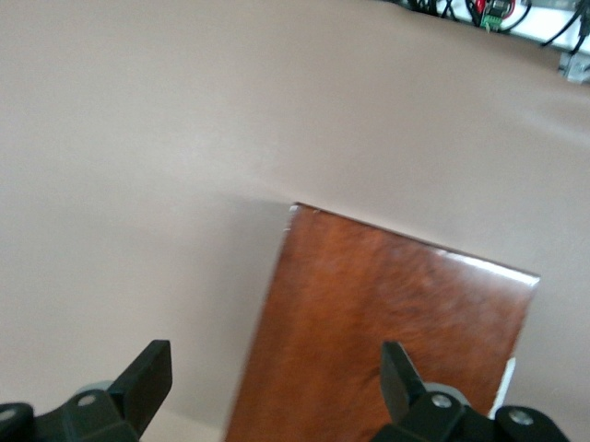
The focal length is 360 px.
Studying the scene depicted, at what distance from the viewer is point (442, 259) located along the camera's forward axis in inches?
14.21

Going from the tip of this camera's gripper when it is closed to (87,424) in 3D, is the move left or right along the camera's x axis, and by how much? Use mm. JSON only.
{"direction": "left", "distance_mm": 46}

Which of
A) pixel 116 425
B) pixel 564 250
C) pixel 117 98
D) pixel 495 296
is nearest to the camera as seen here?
pixel 116 425

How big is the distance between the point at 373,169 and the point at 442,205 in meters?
0.123

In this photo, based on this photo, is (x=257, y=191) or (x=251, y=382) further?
(x=257, y=191)

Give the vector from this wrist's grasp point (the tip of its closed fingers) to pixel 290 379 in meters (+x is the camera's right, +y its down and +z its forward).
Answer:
(0.003, 0.102, 0.212)

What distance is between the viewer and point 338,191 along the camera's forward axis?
1.901 feet

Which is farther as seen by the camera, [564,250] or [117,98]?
[117,98]

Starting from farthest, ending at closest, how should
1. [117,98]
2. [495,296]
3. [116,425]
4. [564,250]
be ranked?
[117,98] → [564,250] → [495,296] → [116,425]

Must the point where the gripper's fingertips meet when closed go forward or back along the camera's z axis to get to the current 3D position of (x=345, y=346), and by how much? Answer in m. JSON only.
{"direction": "forward", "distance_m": 0.206}

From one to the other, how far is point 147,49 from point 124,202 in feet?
0.868

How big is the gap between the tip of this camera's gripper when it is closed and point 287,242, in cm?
21.5

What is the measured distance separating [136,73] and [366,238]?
0.503 m

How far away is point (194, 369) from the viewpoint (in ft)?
1.986

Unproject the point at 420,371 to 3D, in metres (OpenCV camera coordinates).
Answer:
(0.126, 0.151, 0.365)

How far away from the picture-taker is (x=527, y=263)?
556 mm

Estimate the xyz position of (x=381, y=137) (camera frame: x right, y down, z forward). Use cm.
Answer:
(13.4, -14.0, 57.2)

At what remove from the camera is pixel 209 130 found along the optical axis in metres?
0.598

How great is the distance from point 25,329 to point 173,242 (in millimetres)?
318

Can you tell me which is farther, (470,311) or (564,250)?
(564,250)

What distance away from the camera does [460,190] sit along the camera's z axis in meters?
0.562

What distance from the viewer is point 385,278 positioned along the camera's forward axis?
0.366 m

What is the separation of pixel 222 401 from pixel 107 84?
1.904ft

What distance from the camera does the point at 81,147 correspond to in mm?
619

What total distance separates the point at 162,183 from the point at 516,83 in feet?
1.948

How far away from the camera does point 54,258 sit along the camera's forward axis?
0.625m

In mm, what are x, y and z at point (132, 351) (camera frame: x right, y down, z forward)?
(-287, 219, 615)
